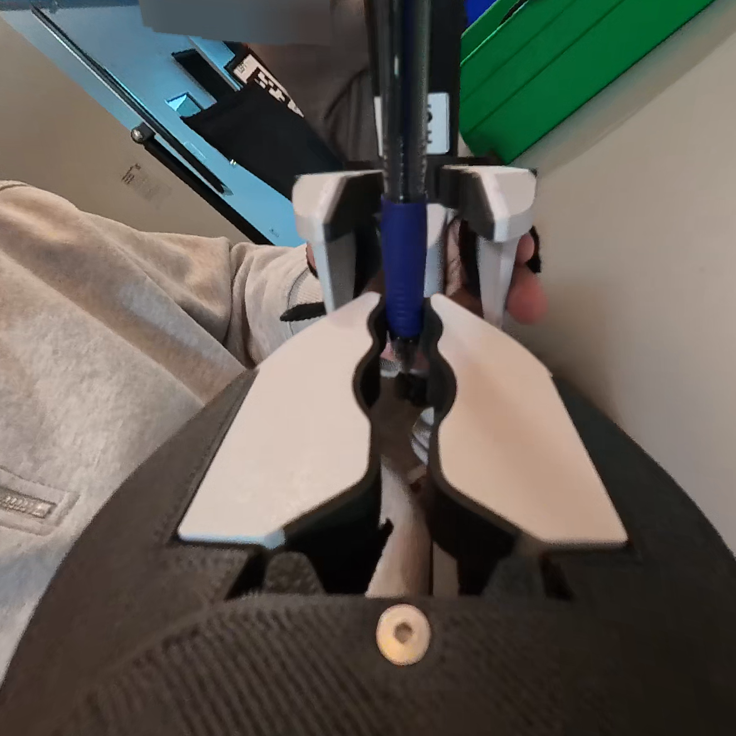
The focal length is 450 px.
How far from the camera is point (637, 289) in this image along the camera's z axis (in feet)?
0.666

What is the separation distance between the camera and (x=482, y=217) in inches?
4.55

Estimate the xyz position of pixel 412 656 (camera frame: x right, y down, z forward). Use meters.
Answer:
(0.006, 0.034, 0.057)

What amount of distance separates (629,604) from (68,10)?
5.514 m

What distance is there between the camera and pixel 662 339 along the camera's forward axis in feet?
0.580

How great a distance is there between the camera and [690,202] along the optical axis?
0.209m

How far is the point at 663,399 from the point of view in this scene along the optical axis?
16.2cm

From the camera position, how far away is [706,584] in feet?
0.193

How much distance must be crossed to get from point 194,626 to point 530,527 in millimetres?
45

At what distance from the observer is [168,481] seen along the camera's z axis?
0.077 m

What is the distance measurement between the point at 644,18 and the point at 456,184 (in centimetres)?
34.7

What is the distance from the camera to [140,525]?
0.071 metres

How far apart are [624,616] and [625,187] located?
27.9 centimetres

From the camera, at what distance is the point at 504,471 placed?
0.075 metres

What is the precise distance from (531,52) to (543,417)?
0.400 m

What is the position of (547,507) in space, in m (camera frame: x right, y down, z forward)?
(0.028, 0.021, 0.069)

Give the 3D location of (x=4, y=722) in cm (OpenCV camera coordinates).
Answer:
(-3.7, 3.6, 5.4)
